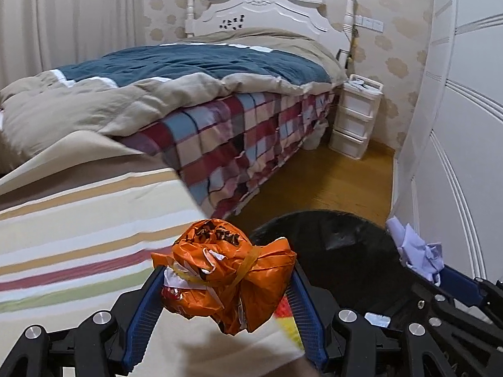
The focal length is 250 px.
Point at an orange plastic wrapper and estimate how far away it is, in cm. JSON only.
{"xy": [226, 278], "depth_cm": 9.3}
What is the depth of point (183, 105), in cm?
48.5
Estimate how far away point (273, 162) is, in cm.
97.6
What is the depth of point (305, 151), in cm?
167.9
